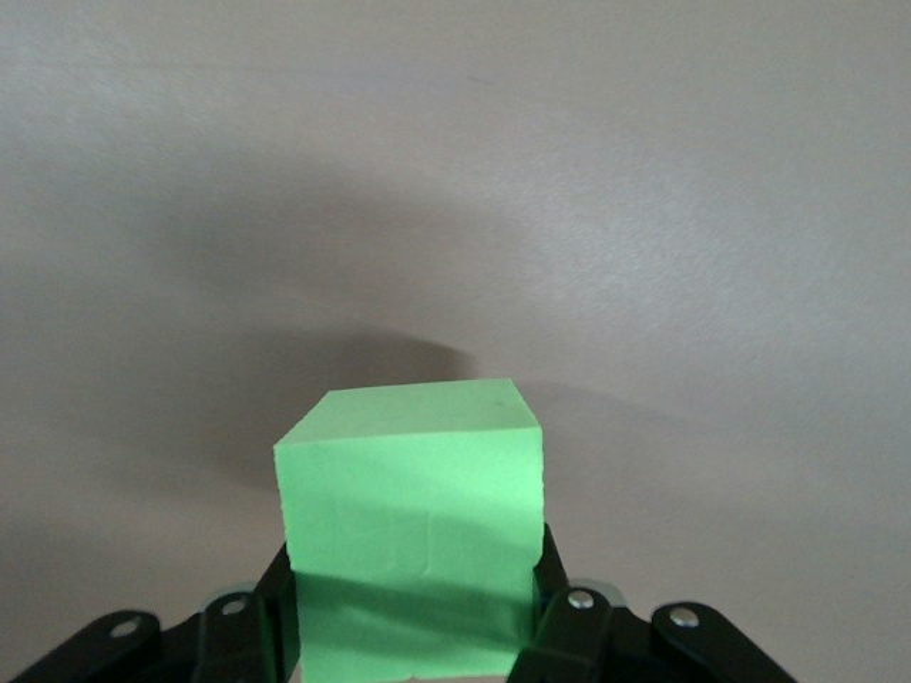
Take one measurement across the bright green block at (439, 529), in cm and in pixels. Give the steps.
Actual size ≈ 5.6 cm
Edges: (286, 540), (542, 523)
Size in pixels = sqrt((542 - 286)^2 + (540 - 523)^2) = 257 px
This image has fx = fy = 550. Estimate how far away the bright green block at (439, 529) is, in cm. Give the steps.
Depth = focal length * actual size / size in pixels = 550 * 5.6 / 257 = 12.0 cm
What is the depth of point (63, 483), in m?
0.233
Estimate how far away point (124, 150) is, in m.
0.206
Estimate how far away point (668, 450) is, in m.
0.226
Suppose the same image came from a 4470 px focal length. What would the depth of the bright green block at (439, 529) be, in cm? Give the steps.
Depth = focal length * actual size / size in pixels = 4470 * 5.6 / 257 = 97.4 cm
